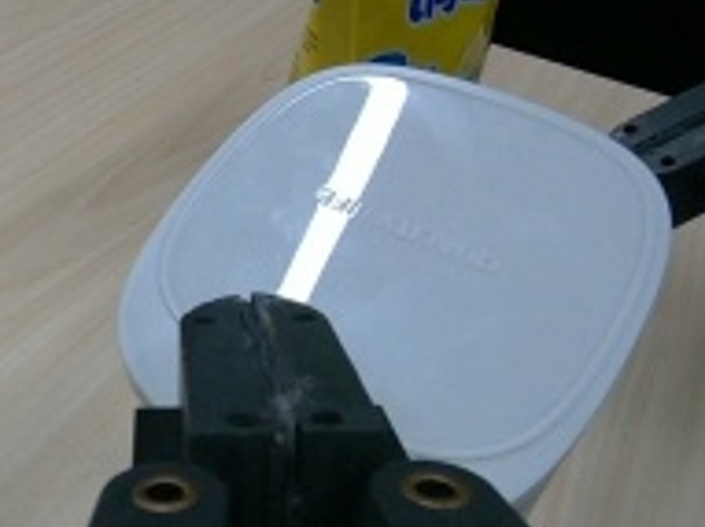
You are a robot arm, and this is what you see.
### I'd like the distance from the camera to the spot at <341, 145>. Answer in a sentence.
I'd estimate 6.5 in.

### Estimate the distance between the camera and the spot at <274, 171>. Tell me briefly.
Roughly 6.4 in.

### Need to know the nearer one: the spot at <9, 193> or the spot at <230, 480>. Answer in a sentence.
That's the spot at <230, 480>.

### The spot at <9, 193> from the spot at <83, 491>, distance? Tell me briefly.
Somewhere around 6.1 in.

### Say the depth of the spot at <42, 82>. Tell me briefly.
15.7 in, roughly.

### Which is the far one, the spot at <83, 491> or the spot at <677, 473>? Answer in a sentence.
It would be the spot at <677, 473>.

